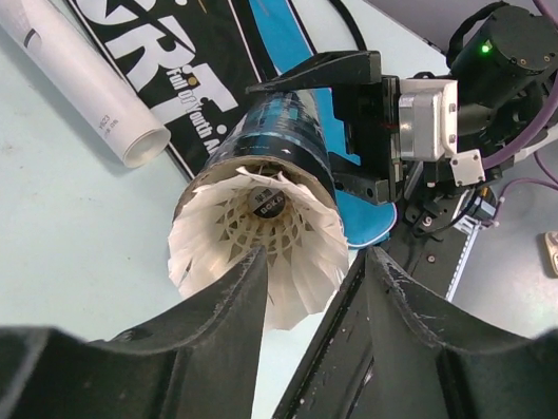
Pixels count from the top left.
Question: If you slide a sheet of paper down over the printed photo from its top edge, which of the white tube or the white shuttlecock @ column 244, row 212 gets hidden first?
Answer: the white tube

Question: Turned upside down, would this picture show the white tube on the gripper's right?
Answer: yes

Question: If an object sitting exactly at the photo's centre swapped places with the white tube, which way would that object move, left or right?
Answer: left

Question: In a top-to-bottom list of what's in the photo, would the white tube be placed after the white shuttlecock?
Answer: no

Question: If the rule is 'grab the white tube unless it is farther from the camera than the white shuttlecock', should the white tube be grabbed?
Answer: no

